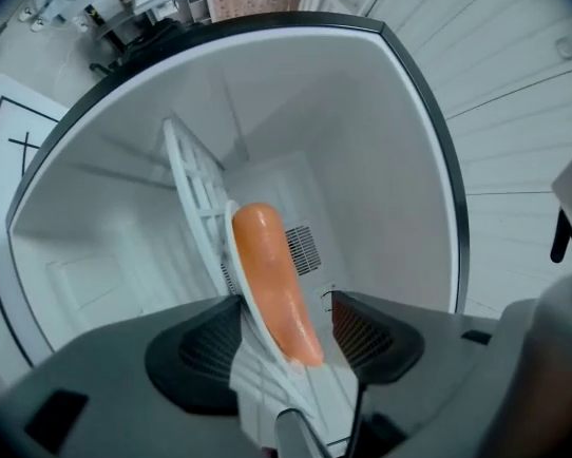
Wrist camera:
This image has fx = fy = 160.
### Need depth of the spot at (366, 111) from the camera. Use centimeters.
9.8 cm

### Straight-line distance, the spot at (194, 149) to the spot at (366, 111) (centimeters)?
15.1 cm

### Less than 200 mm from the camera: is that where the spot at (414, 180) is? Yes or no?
yes

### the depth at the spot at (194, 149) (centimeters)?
12.4 cm

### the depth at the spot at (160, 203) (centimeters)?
21.8 cm

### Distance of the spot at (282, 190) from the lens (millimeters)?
254 mm

